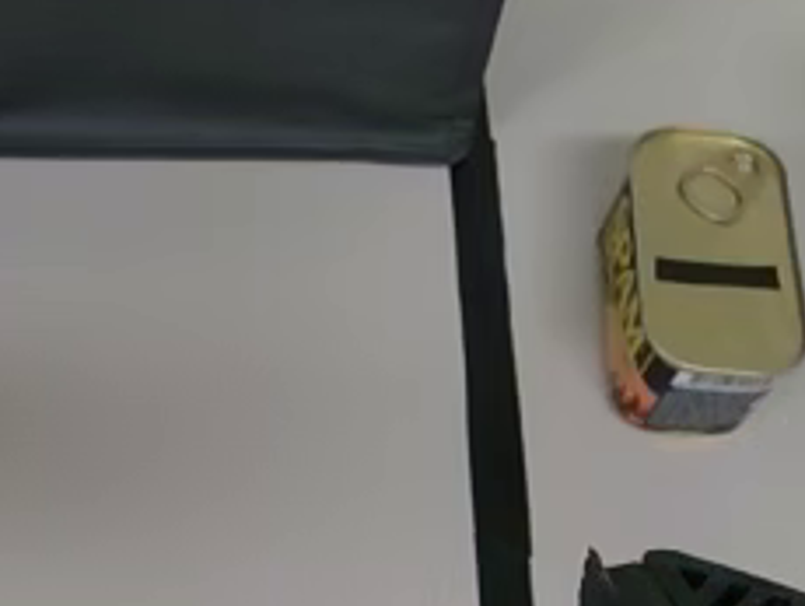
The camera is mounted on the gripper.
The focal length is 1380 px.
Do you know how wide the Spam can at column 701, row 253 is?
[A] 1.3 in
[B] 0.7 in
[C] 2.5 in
[C] 2.5 in
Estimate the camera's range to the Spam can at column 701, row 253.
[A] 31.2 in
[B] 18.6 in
[B] 18.6 in
